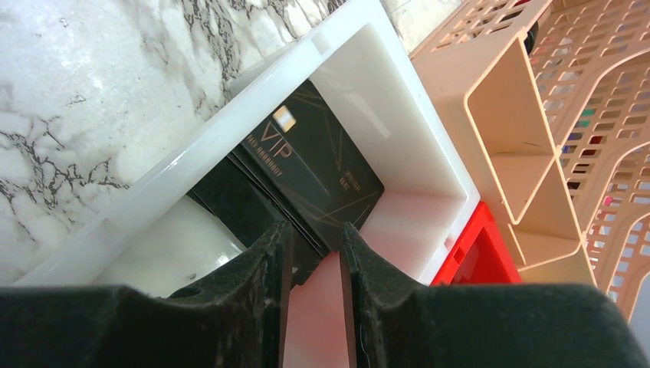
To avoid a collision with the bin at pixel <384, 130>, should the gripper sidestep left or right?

left

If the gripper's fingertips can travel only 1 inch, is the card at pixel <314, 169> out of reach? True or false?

true

